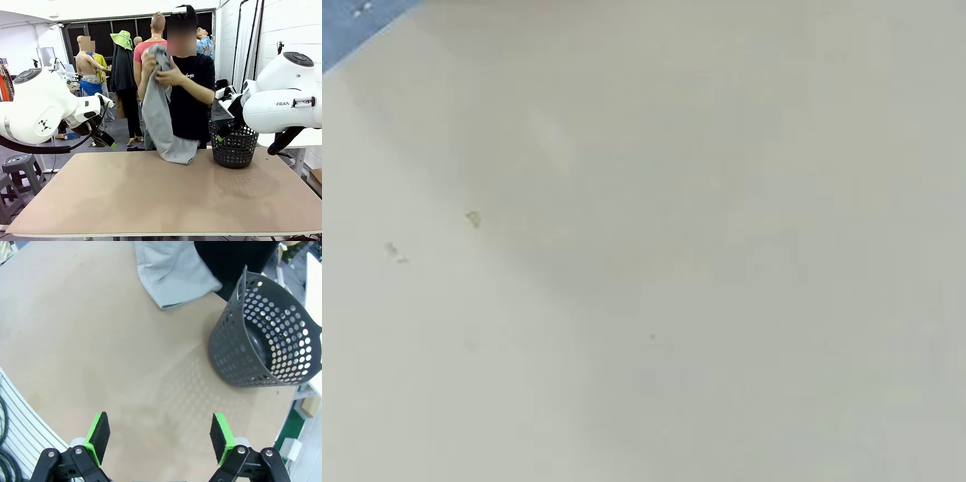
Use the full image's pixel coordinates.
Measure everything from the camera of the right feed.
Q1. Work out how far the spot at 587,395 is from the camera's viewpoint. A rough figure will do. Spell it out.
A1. forty-four centimetres

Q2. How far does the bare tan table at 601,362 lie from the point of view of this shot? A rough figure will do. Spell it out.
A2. forty-four centimetres

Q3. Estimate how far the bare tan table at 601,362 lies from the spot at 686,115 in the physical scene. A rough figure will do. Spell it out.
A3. sixteen centimetres

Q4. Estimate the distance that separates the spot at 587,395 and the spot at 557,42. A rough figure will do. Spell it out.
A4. twenty-four centimetres

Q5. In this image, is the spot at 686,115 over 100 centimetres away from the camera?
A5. no

